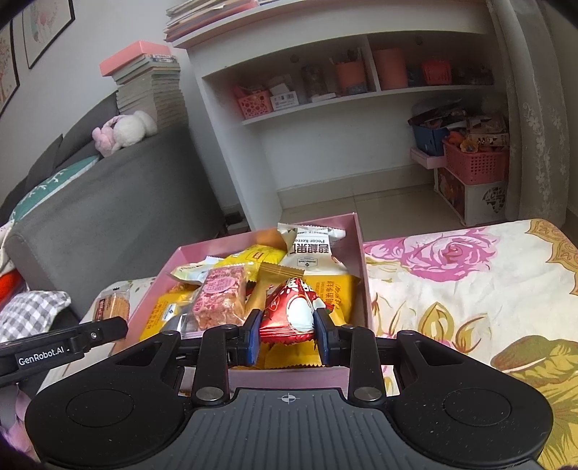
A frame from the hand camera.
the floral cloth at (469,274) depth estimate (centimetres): 23.5
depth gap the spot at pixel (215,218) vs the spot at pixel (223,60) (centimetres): 55.2
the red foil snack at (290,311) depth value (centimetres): 12.8
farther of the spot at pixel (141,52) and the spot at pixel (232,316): spot at pixel (141,52)
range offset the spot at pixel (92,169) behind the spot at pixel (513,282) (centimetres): 32.2
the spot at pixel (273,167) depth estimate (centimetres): 113.5
